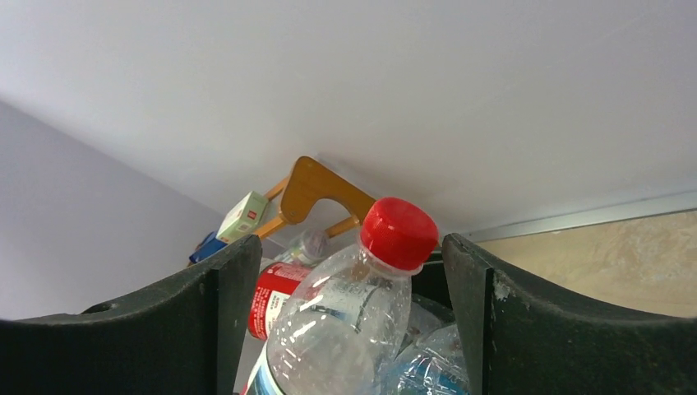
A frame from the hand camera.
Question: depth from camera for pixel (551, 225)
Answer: 0.489 m

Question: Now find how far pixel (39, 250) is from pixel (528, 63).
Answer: 0.906 m

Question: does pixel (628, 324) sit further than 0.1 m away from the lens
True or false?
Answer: False

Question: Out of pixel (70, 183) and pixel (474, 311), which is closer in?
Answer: Pixel (474, 311)

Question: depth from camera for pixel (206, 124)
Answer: 0.543 m

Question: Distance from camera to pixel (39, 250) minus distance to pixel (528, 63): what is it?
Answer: 0.397 m

